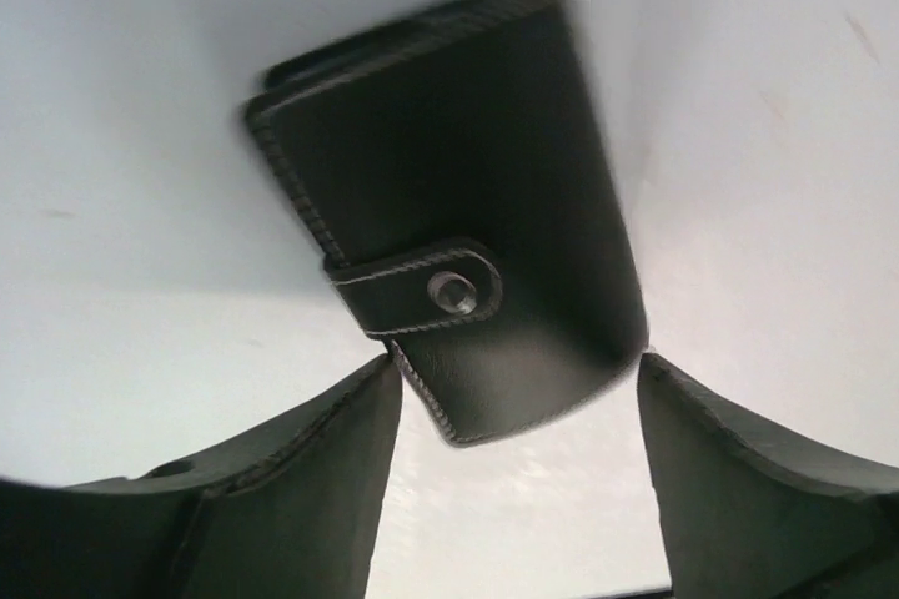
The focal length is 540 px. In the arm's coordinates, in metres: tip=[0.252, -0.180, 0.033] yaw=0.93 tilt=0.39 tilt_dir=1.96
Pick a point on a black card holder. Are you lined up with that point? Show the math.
Black card holder: pixel (422, 125)
Where the gripper would land: (517, 365)
Gap right in the picture: about -0.019 m
Gap up in the picture: about 0.066 m
Picture right, in the arm's axes = (cos(yaw), sin(yaw)) = (cos(0.93), sin(0.93)) = (0.598, 0.802)
Picture up, in the arm's axes = (-sin(yaw), cos(yaw)) = (-0.802, 0.598)
Move = gap right * picture right + gap up * picture up = -0.019 * (0.598, 0.802) + 0.066 * (-0.802, 0.598) = (-0.064, 0.024) m
Target = tip + move = (0.252, -0.180) + (-0.064, 0.024) = (0.188, -0.156) m
Length of the move = sqrt((-0.064)^2 + 0.024^2) = 0.068 m
Lined up (within 0.02 m)? 0.068 >= 0.02, so no
